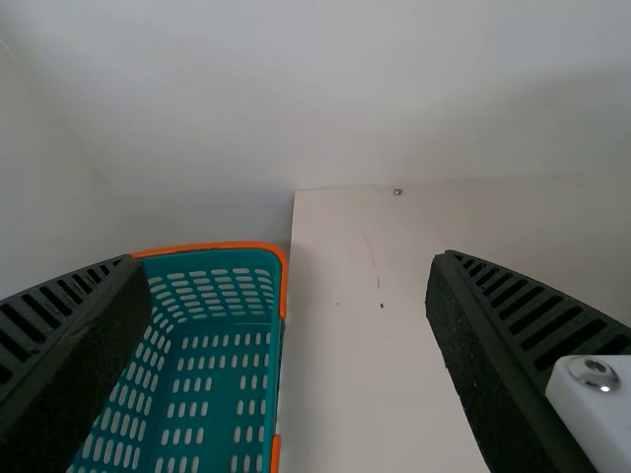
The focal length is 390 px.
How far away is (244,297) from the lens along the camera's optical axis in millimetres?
653

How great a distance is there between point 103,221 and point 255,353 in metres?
0.354

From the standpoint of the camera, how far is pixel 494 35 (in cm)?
47.1

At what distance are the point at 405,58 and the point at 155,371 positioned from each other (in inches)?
23.88

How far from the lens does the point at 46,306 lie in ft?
0.284

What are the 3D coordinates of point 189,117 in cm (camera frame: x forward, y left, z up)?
(57.7, 18.9, 17.0)

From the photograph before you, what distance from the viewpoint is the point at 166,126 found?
0.591m

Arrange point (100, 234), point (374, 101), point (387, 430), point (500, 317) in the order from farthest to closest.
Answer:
point (100, 234)
point (374, 101)
point (387, 430)
point (500, 317)

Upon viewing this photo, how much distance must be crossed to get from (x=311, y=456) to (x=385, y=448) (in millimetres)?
83

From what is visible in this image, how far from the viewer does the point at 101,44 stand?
0.497 meters

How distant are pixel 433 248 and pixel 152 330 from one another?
475mm

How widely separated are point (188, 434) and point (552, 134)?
71.7cm

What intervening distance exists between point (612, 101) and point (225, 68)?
0.534 meters

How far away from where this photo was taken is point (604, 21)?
45.1cm

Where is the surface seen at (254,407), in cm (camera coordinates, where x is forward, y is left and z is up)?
(60.3, 9.6, -27.9)

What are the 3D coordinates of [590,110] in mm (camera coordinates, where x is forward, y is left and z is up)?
(540, -389, 170)

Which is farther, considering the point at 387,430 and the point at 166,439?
the point at 166,439

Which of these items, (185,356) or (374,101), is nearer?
(374,101)

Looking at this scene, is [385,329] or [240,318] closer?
[385,329]

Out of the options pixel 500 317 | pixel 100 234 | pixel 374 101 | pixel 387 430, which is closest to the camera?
pixel 500 317

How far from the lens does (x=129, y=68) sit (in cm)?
52.1

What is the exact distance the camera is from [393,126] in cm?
57.6

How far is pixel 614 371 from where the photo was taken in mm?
63
